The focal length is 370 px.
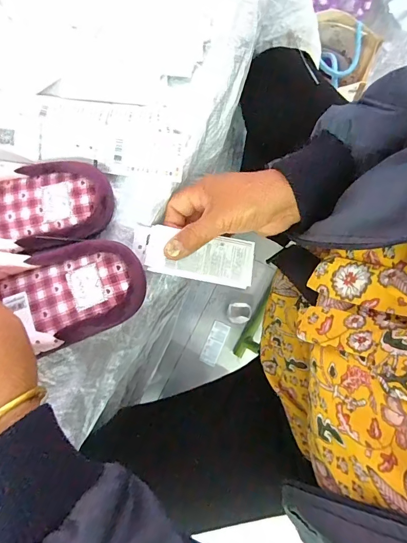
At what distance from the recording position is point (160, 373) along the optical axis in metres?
0.86

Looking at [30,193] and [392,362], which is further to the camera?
[30,193]

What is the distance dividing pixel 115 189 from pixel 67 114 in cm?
8.9

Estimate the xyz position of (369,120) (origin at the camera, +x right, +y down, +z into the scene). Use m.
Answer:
(0.136, -0.124, 0.289)

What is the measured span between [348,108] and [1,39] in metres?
0.36

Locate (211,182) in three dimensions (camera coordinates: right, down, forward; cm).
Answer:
(0.8, -8.4, 34.3)

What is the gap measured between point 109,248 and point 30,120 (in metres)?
0.16

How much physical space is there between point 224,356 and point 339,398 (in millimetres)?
639

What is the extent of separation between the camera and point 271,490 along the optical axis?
452 millimetres

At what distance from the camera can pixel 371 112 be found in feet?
0.95

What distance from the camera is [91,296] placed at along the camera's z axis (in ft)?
1.05

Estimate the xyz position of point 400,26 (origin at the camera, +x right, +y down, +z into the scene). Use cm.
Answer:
(53.3, -66.5, 93.6)

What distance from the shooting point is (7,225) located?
33.6 cm

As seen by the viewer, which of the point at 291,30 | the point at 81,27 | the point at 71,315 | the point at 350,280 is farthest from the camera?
the point at 291,30

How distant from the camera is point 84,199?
0.34 m

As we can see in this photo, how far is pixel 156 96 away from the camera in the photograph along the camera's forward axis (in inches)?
14.67

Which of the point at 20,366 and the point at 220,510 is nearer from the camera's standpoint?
the point at 20,366

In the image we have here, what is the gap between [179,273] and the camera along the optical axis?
1.152 ft

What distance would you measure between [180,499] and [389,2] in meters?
1.20

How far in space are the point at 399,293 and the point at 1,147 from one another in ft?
1.20

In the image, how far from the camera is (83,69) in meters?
0.37

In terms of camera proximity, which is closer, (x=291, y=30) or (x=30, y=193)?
(x=30, y=193)

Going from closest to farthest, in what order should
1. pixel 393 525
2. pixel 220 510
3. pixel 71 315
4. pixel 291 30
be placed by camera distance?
pixel 393 525, pixel 71 315, pixel 220 510, pixel 291 30
